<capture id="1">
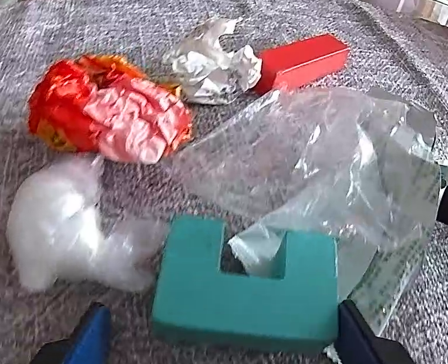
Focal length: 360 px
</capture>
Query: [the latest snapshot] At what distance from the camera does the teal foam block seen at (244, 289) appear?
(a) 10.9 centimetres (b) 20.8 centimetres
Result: a
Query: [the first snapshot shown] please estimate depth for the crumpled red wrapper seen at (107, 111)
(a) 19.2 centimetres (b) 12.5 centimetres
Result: b
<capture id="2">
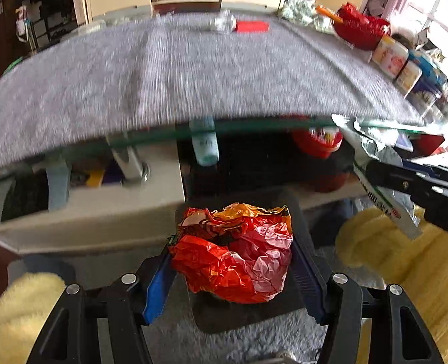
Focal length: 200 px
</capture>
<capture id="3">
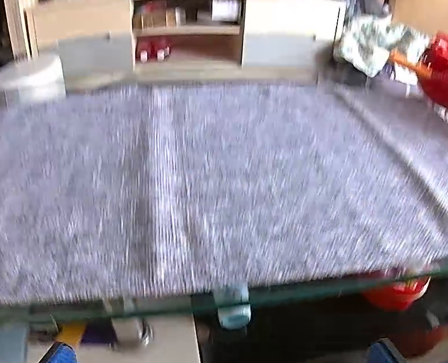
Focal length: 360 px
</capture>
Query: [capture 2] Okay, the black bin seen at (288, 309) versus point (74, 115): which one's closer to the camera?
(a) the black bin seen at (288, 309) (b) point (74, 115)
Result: b
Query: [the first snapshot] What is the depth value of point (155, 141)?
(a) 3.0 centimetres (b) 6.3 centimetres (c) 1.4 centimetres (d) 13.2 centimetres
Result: d
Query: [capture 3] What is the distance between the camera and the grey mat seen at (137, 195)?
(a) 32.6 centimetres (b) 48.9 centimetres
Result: a
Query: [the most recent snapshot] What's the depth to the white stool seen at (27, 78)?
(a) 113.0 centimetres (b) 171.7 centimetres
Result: a
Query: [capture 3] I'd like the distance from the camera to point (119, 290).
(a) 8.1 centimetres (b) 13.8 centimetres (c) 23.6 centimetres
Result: c
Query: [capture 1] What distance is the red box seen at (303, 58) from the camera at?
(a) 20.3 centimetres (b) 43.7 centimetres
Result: a
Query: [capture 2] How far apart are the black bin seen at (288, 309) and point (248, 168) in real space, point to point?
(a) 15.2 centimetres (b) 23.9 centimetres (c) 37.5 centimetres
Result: b
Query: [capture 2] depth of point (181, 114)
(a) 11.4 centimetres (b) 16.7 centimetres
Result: b
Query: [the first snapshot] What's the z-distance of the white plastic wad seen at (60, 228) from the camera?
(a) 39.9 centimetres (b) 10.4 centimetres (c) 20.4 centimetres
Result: b
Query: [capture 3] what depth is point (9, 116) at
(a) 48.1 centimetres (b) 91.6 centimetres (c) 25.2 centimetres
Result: a
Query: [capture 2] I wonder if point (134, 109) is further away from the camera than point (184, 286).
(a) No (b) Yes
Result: a
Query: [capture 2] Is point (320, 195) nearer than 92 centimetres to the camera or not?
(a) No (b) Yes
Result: b
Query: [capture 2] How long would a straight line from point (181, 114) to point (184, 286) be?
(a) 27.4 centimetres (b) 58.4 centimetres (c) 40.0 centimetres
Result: c
